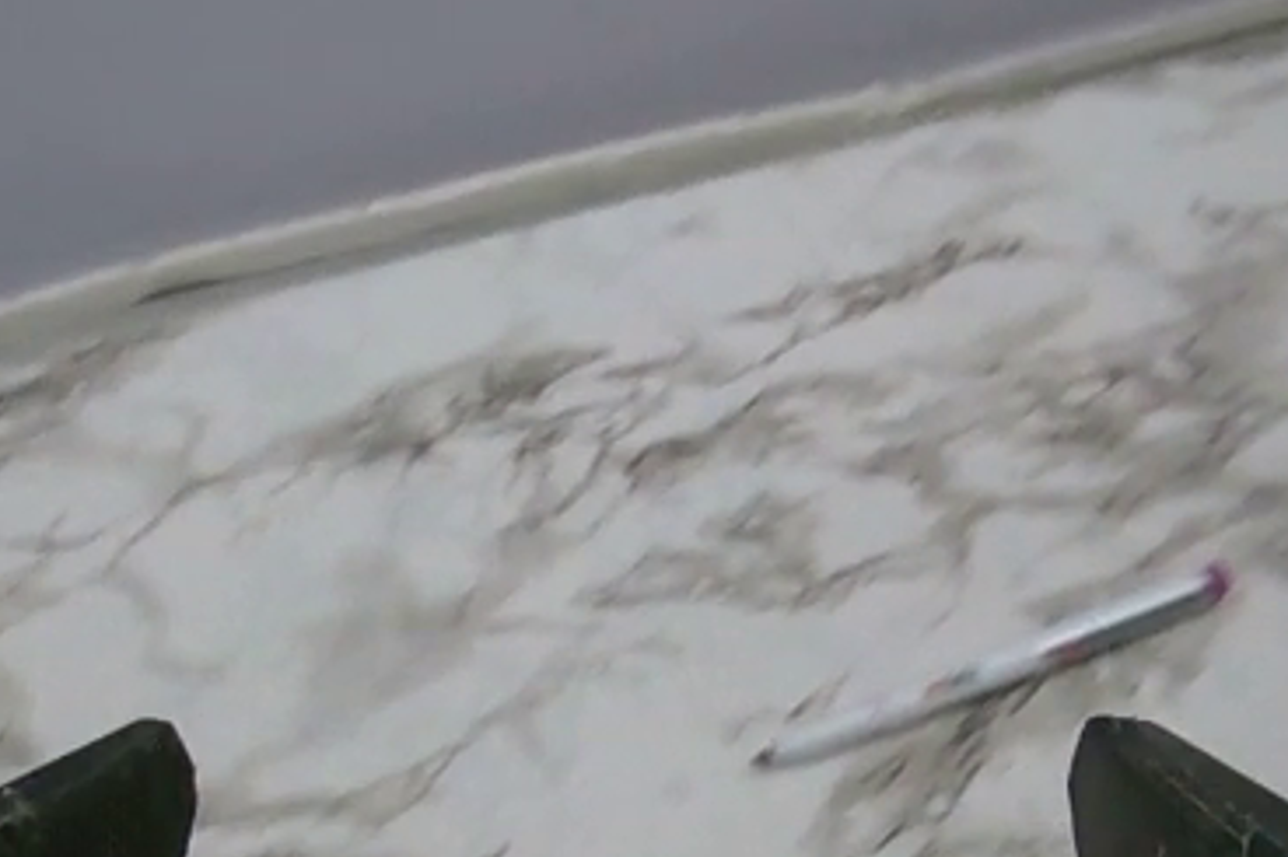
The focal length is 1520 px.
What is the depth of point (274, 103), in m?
0.50
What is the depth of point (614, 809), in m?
0.36
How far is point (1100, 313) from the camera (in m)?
0.47
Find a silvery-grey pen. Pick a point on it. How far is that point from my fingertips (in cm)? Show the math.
Where the fingertips would meet: pixel (629, 753), depth ≈ 14.9 cm
Silvery-grey pen: pixel (1118, 624), depth ≈ 38.3 cm
Forward = object depth − fingertip depth = 38.3 − 14.9 = 23.4 cm
Right of the fingertips ≈ 11.2 cm
Down from the fingertips ≈ -0.3 cm
Straight-line distance = √(forward² + right² + down²) = √(23.4² + 11.2² + (-0.3)²) = 25.9 cm
